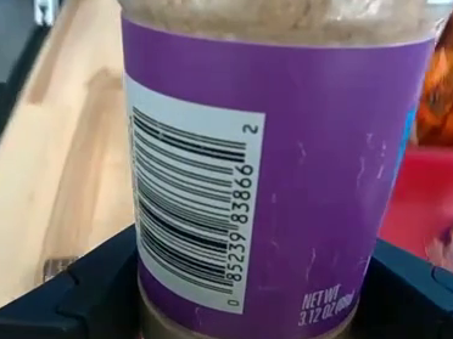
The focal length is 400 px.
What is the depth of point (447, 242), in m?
0.273
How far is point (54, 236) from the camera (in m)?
0.298
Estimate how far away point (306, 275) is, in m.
0.061
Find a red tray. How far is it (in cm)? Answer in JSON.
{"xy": [447, 180], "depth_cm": 30.0}
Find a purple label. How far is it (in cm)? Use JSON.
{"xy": [268, 123], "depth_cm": 4.9}
